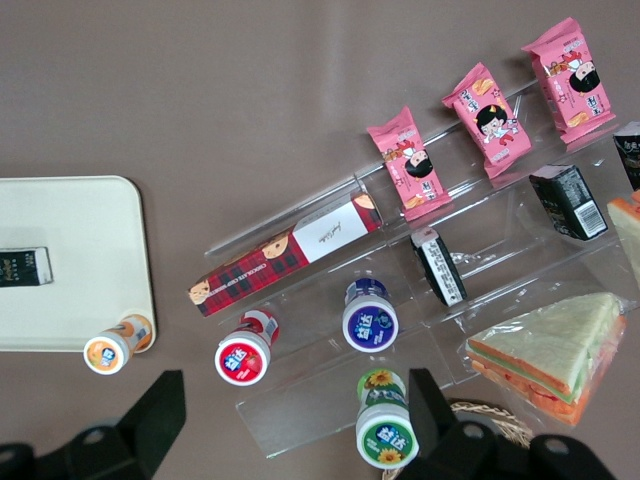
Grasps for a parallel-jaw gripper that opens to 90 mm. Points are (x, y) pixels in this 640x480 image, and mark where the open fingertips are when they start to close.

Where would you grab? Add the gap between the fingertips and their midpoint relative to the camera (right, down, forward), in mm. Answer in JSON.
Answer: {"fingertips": [[536, 222], [592, 178]], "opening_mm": 69, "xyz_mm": [248, -41, 395]}

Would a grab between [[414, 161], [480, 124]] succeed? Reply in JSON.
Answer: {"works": false, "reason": "finger_hits_object"}

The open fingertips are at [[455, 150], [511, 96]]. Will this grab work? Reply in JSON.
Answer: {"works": true}

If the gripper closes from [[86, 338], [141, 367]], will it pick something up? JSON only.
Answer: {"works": true}

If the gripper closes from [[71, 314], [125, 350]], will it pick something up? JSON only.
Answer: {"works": false, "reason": "finger_hits_object"}

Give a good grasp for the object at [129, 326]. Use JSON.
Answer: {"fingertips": [[99, 324], [135, 365]]}

